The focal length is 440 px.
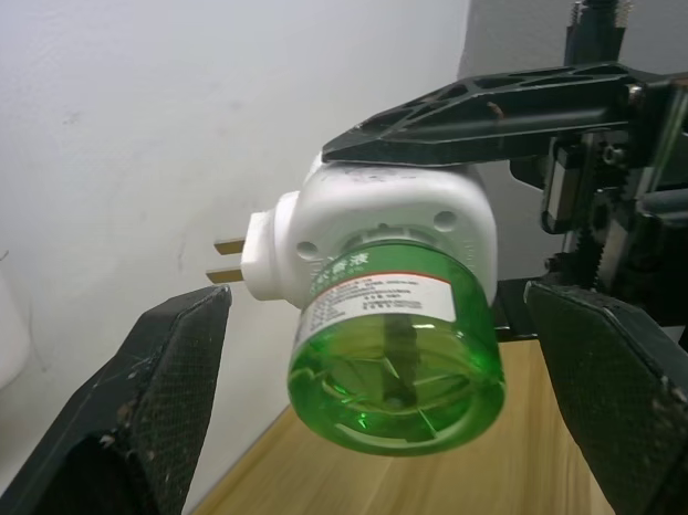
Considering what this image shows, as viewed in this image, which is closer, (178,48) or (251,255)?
(251,255)

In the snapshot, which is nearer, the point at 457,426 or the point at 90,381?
the point at 90,381

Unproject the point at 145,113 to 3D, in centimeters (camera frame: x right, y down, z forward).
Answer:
(-9.4, -6.8, 20.5)

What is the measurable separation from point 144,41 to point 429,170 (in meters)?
0.17

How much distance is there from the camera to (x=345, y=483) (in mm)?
307

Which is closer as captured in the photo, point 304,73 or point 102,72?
point 102,72

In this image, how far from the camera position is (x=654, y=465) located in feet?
0.20

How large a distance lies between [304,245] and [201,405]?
45 mm

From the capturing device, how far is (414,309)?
0.08m

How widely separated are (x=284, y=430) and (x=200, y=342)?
299 mm

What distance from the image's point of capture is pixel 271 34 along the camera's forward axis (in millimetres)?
272

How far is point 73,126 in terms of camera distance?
0.18 meters

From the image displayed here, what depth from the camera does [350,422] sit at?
0.09m

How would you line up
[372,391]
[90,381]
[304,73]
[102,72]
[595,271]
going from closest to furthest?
[90,381] → [372,391] → [595,271] → [102,72] → [304,73]

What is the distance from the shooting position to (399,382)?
87mm

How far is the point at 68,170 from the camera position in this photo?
179 mm

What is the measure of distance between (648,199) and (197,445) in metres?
0.11

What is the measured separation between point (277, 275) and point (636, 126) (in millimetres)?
93

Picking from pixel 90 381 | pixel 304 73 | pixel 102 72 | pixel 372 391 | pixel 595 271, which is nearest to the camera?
pixel 90 381

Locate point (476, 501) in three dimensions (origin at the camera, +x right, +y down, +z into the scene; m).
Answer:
(0.091, 0.168, 0.297)

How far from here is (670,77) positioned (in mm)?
96

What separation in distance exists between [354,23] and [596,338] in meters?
0.35

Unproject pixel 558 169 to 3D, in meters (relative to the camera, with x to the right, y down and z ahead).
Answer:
(0.056, -0.023, 0.113)
